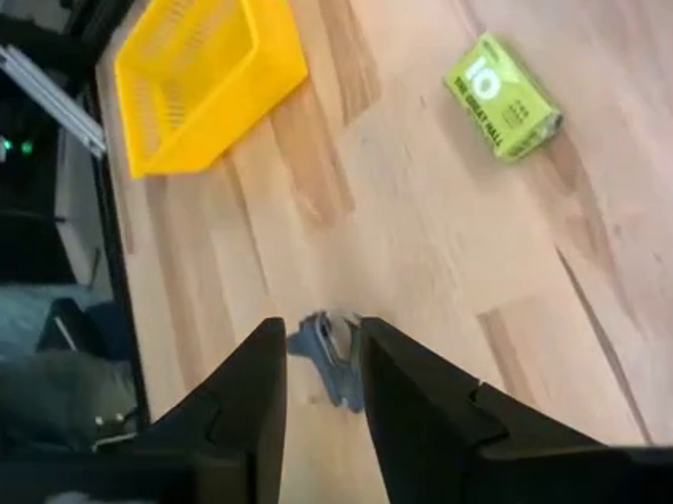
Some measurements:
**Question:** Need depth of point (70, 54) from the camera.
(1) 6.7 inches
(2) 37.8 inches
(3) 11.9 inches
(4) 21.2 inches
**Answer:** 4

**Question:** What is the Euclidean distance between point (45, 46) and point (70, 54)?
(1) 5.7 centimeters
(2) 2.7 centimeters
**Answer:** 2

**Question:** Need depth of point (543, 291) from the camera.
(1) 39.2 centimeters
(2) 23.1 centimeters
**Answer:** 2

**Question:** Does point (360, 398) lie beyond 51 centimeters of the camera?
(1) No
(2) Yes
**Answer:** 1

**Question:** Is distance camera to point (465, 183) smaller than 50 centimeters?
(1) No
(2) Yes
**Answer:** 2

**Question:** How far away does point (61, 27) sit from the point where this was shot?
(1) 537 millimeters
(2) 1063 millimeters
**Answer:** 1

